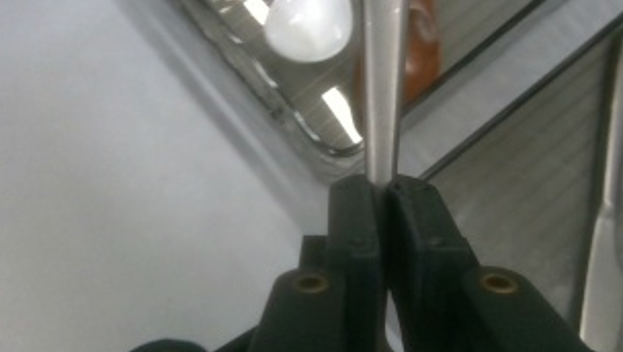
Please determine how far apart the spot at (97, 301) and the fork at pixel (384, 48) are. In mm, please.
Straight line: 198mm.
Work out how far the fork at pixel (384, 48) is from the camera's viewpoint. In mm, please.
I'd say 81mm.
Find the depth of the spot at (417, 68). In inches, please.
Looks like 8in.
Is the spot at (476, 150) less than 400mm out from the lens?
yes
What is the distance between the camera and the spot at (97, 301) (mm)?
Depth: 218mm.
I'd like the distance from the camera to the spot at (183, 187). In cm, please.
It's roughly 23cm from the lens.
